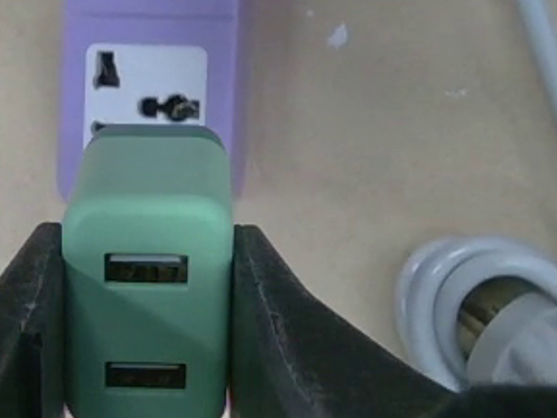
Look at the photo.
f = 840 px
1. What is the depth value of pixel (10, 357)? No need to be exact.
Its depth is about 9 cm.
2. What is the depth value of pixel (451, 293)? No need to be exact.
Its depth is about 23 cm.
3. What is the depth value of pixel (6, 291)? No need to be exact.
Its depth is about 11 cm.
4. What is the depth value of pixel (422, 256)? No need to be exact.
Its depth is about 25 cm.
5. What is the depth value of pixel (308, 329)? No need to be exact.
Its depth is about 10 cm.
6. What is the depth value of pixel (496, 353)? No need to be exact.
Its depth is about 22 cm.
